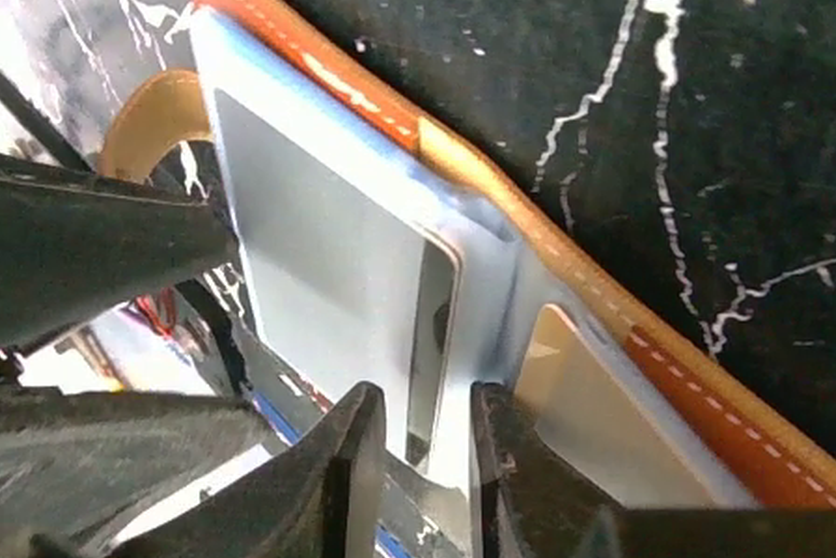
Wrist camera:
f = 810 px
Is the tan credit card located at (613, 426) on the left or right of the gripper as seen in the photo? right
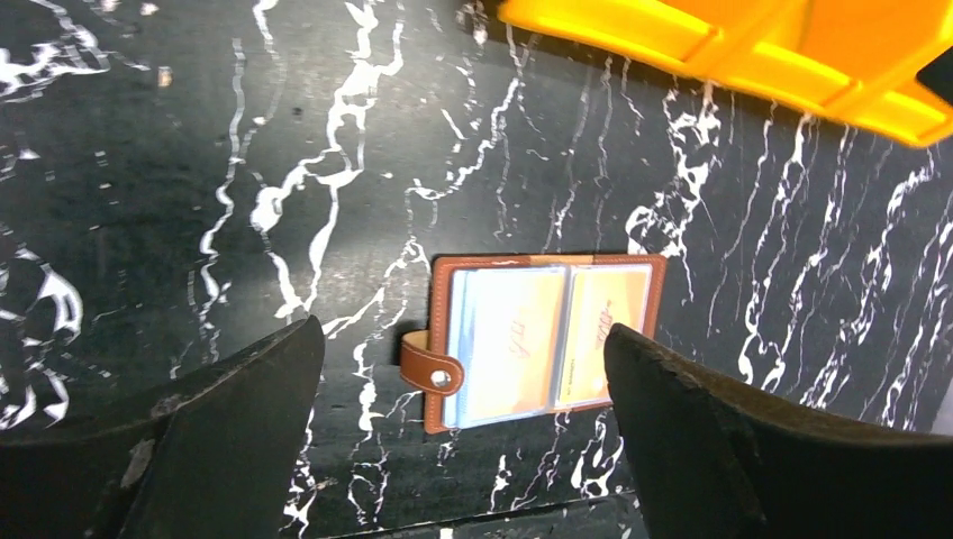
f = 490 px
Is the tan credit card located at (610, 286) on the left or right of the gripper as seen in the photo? right
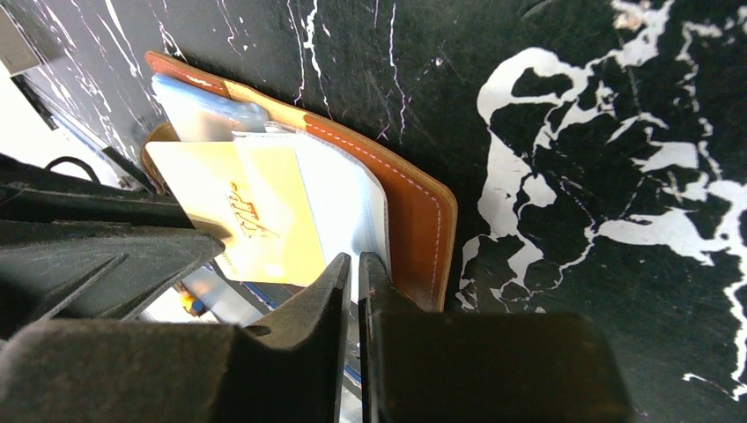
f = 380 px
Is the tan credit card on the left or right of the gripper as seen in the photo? left
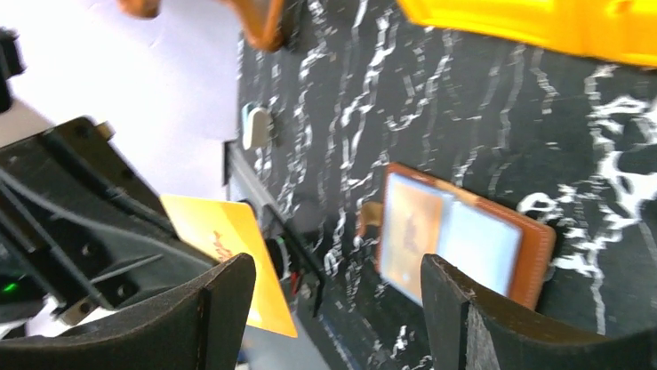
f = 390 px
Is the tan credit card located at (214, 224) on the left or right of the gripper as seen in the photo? left
